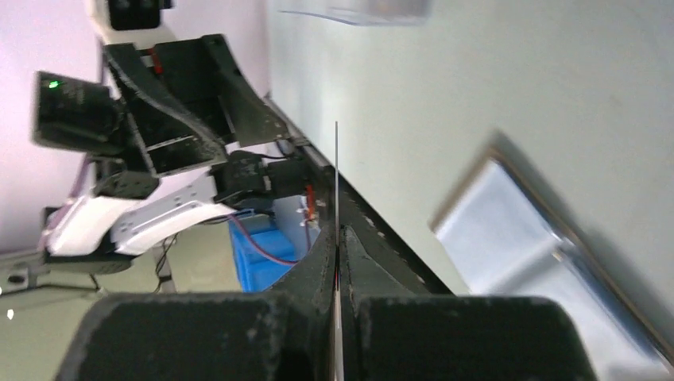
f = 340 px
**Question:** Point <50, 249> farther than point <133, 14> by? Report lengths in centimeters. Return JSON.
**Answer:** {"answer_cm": 19.6}

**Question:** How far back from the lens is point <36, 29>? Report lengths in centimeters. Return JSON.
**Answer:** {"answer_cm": 57.7}

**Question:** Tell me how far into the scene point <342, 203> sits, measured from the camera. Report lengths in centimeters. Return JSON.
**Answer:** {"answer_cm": 48.3}

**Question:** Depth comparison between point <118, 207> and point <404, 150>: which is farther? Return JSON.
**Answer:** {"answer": "point <118, 207>"}

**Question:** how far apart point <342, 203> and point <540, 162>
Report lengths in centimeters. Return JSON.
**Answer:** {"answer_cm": 30.7}

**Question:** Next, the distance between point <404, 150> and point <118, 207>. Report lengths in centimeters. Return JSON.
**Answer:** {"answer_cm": 35.4}

